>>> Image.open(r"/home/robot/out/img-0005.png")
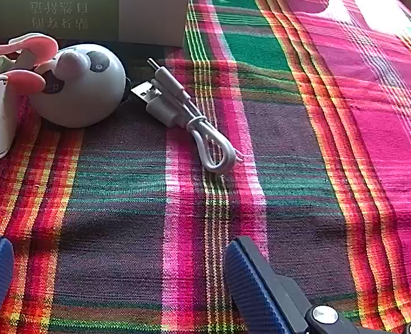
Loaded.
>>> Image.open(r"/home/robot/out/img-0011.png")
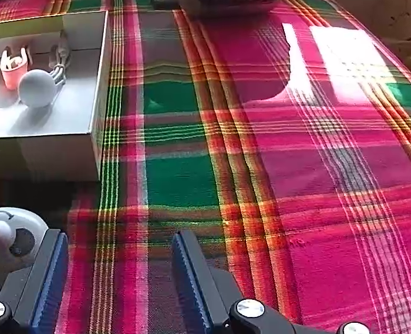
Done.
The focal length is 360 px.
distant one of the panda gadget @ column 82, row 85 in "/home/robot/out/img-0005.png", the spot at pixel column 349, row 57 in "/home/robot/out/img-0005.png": spot at pixel column 349, row 57 in "/home/robot/out/img-0005.png"
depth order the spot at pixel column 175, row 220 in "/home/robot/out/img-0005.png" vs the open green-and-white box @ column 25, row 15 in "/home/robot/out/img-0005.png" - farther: open green-and-white box @ column 25, row 15 in "/home/robot/out/img-0005.png"
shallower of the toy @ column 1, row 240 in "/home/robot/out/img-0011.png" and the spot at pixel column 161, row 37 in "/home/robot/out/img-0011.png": toy @ column 1, row 240 in "/home/robot/out/img-0011.png"
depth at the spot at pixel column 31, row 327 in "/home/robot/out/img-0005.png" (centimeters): 10
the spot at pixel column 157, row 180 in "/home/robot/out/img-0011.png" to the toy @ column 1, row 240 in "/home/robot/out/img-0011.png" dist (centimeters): 9
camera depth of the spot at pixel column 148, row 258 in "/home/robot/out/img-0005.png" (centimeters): 12
